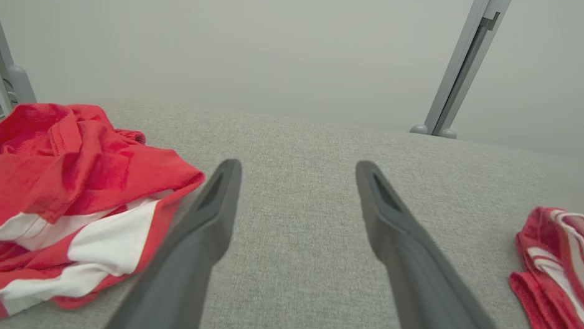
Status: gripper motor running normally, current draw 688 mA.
Q: By how much does the camera's distance to the spot at (308, 141) exceed its distance to the garment @ (564, 282), in inches? Tell me briefly.
A: Around 6.4 inches deeper.
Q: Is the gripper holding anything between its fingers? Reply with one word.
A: No
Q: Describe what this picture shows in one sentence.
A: Two dark gripper fingers reach over a speckled grey surface with red and white fabric lying on the left and right sides, in front of a pale wall and metal posts.
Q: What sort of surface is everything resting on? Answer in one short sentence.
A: Everything rests on a flat, speckled grey surface.
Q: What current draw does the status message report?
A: 688 mA
